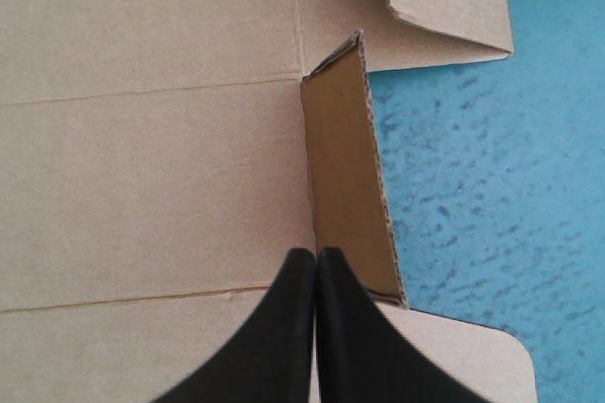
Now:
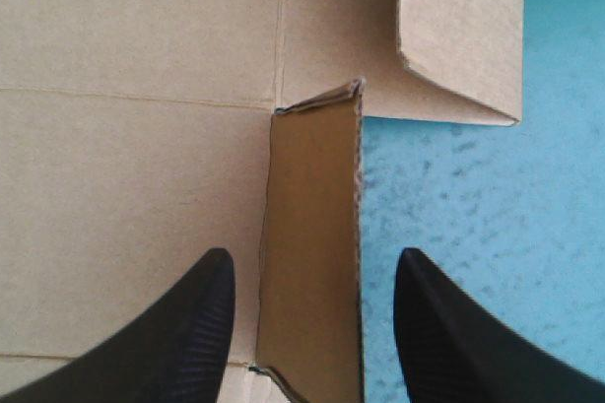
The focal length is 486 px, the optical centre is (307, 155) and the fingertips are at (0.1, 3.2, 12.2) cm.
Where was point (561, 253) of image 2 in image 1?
[566, 160]
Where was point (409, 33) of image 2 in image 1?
out of view
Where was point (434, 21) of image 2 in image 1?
out of view
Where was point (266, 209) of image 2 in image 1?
[308, 160]
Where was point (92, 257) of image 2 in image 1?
[178, 216]
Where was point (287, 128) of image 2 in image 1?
[313, 88]
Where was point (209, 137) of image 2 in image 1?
[252, 109]
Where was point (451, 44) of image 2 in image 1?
out of view
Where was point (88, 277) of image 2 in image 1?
[177, 232]
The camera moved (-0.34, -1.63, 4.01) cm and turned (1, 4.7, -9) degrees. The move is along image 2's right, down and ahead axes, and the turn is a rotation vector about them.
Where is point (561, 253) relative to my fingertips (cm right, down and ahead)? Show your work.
Match in image 1: (566, 160)
Lens distortion: small
Corrected for the turn = (566, 160) rotated by (-1, -4.7, 9) degrees = (513, 204)
Shift in y = 204 - 253 = -49 px
Pixels from centre = 204 - 155 = 49 px
Depth = (focal length × move down - pixels from centre × move ahead) / shift = (486 × (-1.63) - 49 × 4.01) / (-49) = (-792.18 - 196.49) / (-49) = -988.67 / (-49) = 20.2 cm
Right of the camera ≈ 10.4 cm
Down from the camera ≈ 4.0 cm
Offset = (right, down, depth) - fingertips = (10.4, 4.0, 20.2) - (0.1, 3.2, 12.2) = (10.3, 0.8, 8.0) cm
Between the fingers? no
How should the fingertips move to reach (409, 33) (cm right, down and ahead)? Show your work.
Match in image 1: out of view, so can't triangulate
Estimated depth ≈ 13.8 cm
Right of the camera = (x - centre x) × depth / focal length = (409 - 307) × 13.8 / 486 = 2.9 cm
Down from the camera = (y - centre y) × depth / focal length = (33 - 155) × 13.8 / 486 = -3.5 cm
Offset = (right, down, depth) - fingertips = (2.9, -3.5, 13.8) - (0.1, 3.2, 12.2) = (2.8, -6.7, 1.6) cm
Between the fingers? no
